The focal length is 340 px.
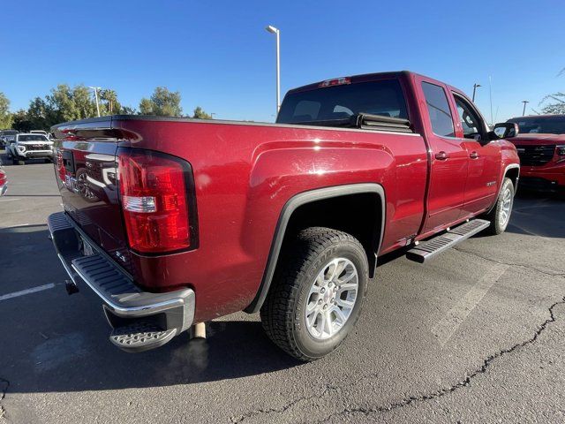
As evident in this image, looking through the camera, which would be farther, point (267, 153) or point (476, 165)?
point (476, 165)

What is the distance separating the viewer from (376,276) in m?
3.75

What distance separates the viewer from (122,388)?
2154 millimetres

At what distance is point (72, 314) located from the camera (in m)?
2.99

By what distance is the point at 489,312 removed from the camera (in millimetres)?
3037

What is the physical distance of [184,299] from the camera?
1649 mm

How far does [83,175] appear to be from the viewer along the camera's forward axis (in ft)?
7.01

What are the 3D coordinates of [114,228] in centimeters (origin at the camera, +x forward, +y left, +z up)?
(184, 91, -9)

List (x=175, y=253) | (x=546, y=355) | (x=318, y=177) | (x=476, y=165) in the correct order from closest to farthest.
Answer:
(x=175, y=253) < (x=318, y=177) < (x=546, y=355) < (x=476, y=165)

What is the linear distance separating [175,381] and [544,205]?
28.4 ft

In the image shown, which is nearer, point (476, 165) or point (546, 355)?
point (546, 355)

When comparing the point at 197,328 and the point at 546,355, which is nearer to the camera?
the point at 197,328

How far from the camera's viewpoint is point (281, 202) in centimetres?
190

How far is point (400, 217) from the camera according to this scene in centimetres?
287

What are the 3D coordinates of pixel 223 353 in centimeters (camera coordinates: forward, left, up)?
(248, 43, -103)

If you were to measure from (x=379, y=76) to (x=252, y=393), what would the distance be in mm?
2988

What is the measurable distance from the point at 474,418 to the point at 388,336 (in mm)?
812

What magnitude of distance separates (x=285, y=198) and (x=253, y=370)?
1244 mm

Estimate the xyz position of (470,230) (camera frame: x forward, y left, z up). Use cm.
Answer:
(411, -227, -22)

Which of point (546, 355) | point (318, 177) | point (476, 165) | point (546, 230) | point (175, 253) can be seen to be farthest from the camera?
point (546, 230)

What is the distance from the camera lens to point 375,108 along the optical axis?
137 inches

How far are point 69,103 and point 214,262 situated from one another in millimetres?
61927

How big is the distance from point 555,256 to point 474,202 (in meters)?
1.41
